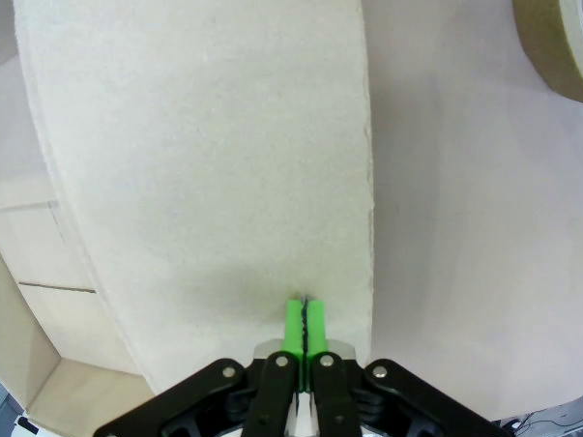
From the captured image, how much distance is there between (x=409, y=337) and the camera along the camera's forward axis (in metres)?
0.255

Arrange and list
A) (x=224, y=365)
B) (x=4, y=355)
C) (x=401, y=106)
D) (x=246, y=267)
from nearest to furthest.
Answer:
(x=224, y=365), (x=246, y=267), (x=401, y=106), (x=4, y=355)

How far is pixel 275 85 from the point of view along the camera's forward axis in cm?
10.5

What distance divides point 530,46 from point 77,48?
21.9 cm

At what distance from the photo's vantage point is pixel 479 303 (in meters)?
0.231

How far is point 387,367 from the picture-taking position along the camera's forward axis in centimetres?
9.8

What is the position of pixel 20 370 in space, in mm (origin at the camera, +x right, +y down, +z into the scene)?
(-315, 177, 296)

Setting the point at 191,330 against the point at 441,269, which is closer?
the point at 191,330

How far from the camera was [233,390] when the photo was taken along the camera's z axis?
0.093 meters

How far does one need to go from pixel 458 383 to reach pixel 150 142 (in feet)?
1.023

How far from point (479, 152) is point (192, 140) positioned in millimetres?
159

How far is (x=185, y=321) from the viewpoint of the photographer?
0.152 meters

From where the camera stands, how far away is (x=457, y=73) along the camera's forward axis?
167mm

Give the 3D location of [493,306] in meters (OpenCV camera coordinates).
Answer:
(0.153, 0.065, 0.230)

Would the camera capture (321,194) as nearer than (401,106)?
Yes

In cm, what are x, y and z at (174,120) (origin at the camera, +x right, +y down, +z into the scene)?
(-3.9, -3.4, 11.2)

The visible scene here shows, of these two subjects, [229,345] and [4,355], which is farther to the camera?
[4,355]

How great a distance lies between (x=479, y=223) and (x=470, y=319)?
0.272ft

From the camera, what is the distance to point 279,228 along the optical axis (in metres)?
0.128

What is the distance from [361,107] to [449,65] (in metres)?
0.099

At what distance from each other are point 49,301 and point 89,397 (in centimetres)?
11.9

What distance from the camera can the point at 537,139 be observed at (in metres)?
0.173

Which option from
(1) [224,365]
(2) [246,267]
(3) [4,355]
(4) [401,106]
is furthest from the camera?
(3) [4,355]
